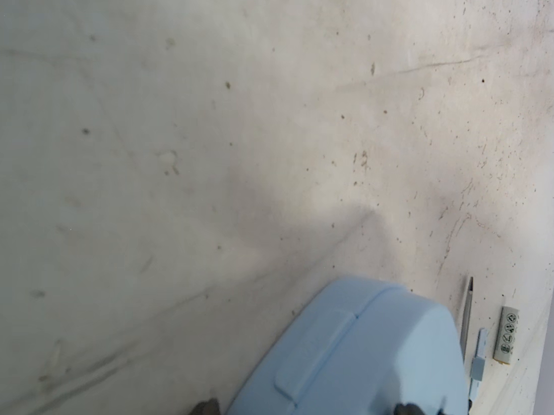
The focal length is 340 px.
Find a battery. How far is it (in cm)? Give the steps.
Location: (506, 336)
Edge pixels: (501, 362), (511, 308)
Span in the image = sqrt((511 - 501)^2 + (362 - 308)^2) = 55 px
Physical span: about 4.8 cm
Distance = focal length * physical span / span in the image = 340 * 4.8 / 55 = 29.7 cm
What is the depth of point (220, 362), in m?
0.098
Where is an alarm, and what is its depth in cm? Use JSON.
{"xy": [332, 377], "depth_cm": 9.4}
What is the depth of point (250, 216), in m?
0.099
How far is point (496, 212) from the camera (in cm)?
27.4
